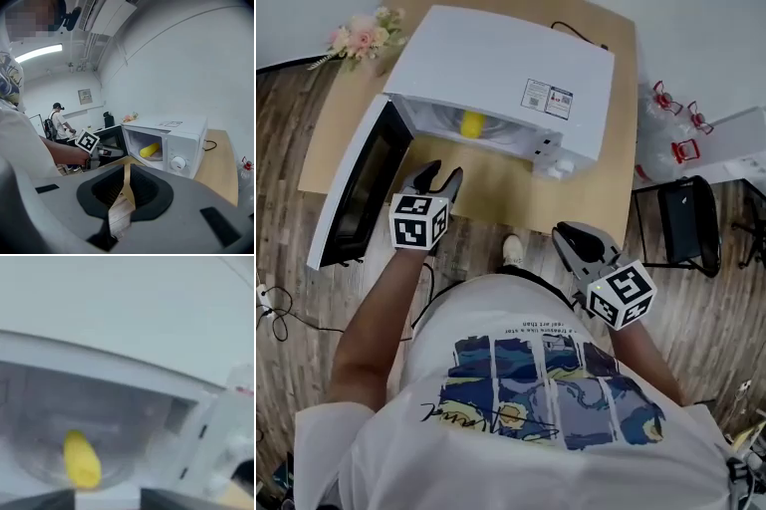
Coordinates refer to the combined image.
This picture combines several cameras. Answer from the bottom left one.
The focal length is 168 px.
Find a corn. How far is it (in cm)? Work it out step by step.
Location: (81, 460)
Endpoints: (63, 463), (98, 457)
Size in pixels = √((98 - 63)² + (463 - 457)²) = 36 px
Actual size ≈ 5.0 cm
Depth = focal length · actual size / size in pixels = 168 · 5.0 / 36 = 23.3 cm
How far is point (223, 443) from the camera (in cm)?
21.5
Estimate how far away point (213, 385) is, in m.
0.215
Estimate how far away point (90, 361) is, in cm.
16.8
